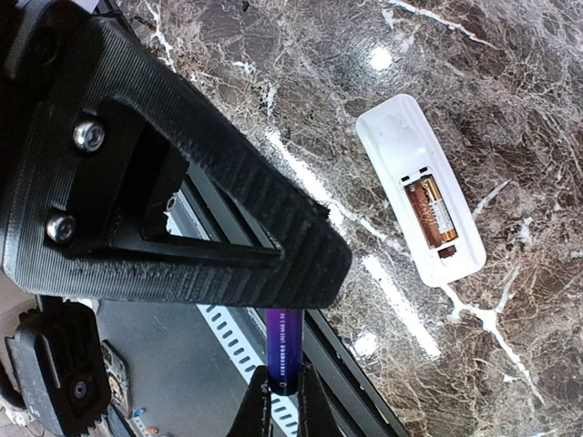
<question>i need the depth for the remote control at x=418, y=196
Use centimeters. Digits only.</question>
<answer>19.1</answer>
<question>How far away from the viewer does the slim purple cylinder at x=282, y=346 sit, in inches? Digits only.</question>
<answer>3.1</answer>
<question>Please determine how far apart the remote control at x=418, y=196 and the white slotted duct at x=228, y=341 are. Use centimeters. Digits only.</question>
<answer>23.7</answer>
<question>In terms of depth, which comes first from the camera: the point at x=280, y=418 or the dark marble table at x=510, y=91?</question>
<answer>dark marble table at x=510, y=91</answer>
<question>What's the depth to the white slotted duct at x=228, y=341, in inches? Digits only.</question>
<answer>12.2</answer>
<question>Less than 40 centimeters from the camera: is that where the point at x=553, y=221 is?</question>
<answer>yep</answer>
